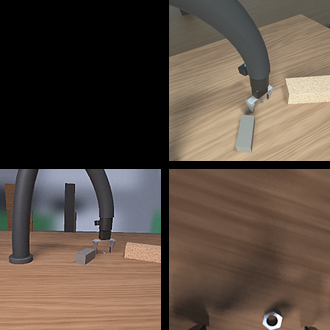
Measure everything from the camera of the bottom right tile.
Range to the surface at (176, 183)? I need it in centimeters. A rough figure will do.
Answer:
I'd say 13 centimeters.
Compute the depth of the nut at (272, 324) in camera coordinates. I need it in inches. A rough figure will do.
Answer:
Maybe 5 inches.
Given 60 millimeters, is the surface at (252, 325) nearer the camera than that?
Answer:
nope
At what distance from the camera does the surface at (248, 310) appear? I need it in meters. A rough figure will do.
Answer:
Looks like 0.13 meters.
